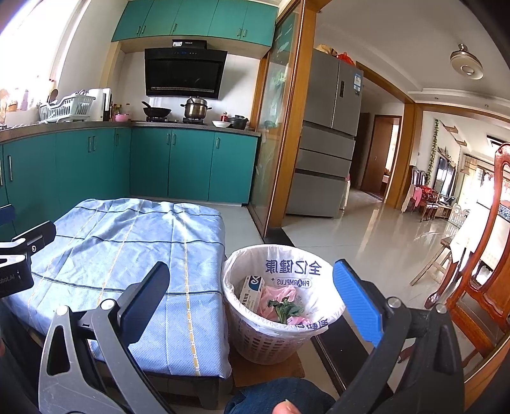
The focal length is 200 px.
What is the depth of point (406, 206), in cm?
309.6
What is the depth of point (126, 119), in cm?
138.9
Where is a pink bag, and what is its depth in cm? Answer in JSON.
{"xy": [269, 306], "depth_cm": 41.3}
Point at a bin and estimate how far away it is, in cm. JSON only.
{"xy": [274, 338], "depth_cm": 31.1}
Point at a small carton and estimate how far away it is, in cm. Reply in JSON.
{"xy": [252, 291], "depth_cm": 44.9}
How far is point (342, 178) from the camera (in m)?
2.028
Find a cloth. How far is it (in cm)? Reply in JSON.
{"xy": [127, 242], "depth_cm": 39.0}
